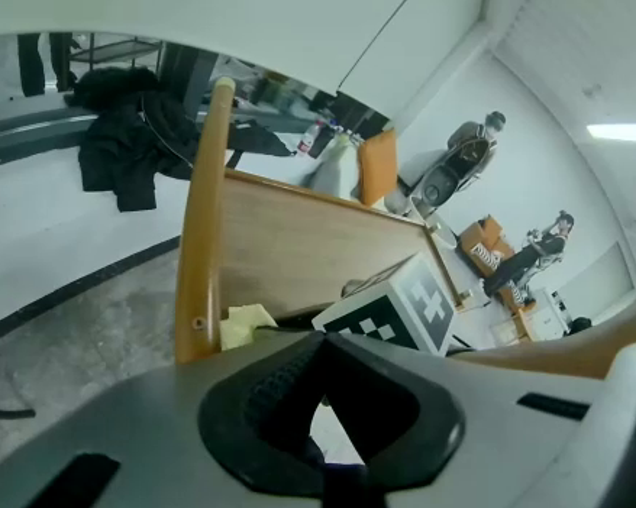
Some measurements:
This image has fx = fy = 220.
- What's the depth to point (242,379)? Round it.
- 0.07 metres.
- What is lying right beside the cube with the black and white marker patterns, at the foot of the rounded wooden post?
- A crumpled pale yellow item
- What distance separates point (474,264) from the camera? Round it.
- 3.03 metres.
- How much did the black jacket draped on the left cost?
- The photo doesn't show what the jacket cost, so I can't tell.
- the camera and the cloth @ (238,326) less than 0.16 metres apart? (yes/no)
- No.
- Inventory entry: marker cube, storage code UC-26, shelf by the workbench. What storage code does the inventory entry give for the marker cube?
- The entry gives the storage code UC-26.
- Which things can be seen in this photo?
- Black jacket, wooden post and panel, patterned cube, cardboard boxes, two people, ceiling light, gripper
